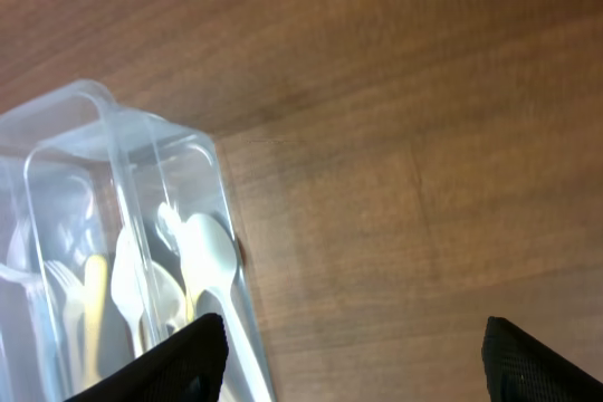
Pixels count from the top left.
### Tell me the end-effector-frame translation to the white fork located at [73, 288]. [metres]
left by 0.264; down by 0.144; forward by 0.197

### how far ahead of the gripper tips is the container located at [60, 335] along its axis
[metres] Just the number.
0.184

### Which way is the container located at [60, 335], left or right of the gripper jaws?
left

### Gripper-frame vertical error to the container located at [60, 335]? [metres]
down by 0.188

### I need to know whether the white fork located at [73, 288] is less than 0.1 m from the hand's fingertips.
no

